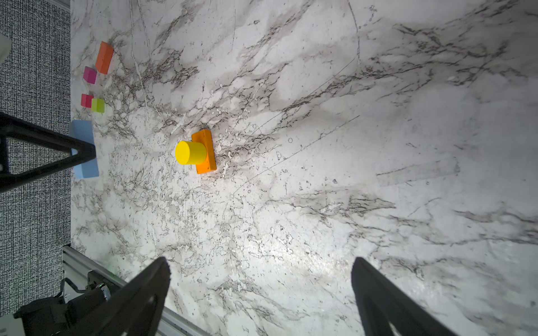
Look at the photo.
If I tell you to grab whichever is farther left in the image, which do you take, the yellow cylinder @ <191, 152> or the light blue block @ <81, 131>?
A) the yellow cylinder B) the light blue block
B) the light blue block
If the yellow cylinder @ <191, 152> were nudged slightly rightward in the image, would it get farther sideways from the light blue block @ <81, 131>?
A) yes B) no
A) yes
